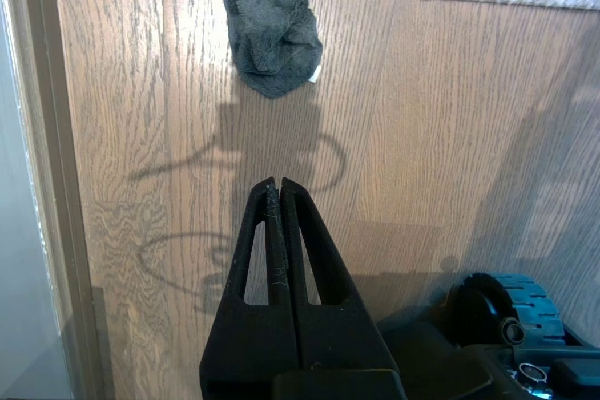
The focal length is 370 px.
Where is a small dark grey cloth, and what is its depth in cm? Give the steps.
Position in the image: (272, 24)
Opposite edges: (232, 51), (319, 40)
Size in the image = √((319 - 232)² + (51 - 40)²) = 88 px
Actual size ≈ 9.7 cm
Depth = focal length × actual size / size in the image = 370 × 9.7 / 88 = 40.8 cm
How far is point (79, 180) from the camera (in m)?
0.492
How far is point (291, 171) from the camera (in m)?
0.487
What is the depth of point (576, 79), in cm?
43.4
